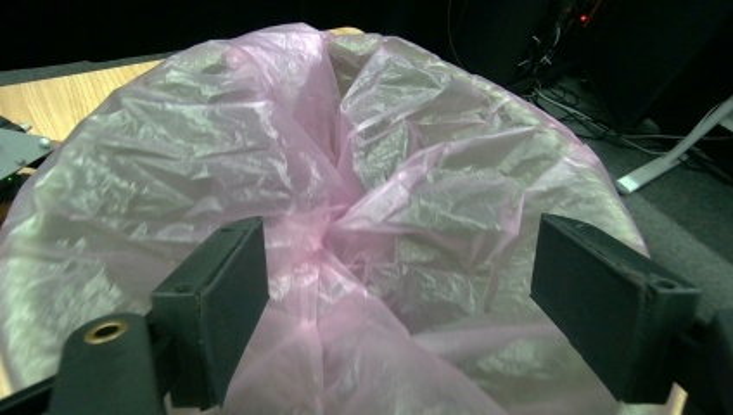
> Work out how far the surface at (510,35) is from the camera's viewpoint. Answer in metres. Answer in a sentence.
The surface at (510,35) appears at a camera distance of 1.435 m.
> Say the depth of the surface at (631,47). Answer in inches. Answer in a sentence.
Measured from the camera, the surface at (631,47) is 57.3 in away.
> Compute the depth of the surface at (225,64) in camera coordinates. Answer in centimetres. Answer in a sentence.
The distance between the lens and the surface at (225,64) is 15.7 cm.
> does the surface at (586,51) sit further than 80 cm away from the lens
yes
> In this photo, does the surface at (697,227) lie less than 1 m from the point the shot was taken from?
no
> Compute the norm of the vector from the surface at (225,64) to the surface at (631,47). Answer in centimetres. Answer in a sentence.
The surface at (631,47) lies at a distance from the surface at (225,64) of about 179.0 cm.
